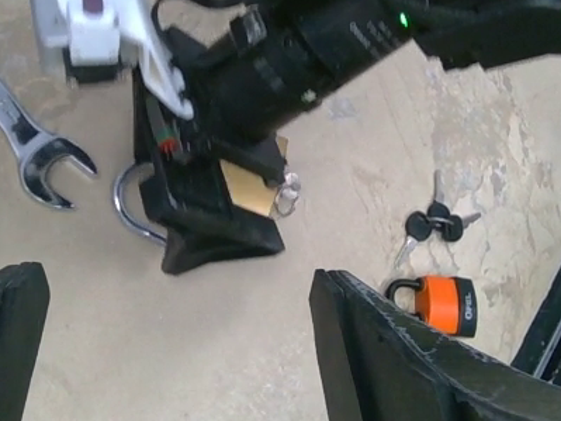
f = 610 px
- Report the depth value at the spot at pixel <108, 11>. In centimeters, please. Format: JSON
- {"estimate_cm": 22.4}
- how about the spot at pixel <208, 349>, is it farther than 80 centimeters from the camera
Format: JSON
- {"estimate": false}
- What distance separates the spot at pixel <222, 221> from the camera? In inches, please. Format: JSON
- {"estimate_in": 11.4}
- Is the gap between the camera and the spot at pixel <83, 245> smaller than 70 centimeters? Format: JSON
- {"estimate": true}
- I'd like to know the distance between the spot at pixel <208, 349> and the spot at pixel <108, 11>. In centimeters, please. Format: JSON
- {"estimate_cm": 25.0}
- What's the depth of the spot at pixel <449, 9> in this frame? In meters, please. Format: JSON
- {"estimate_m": 0.232}
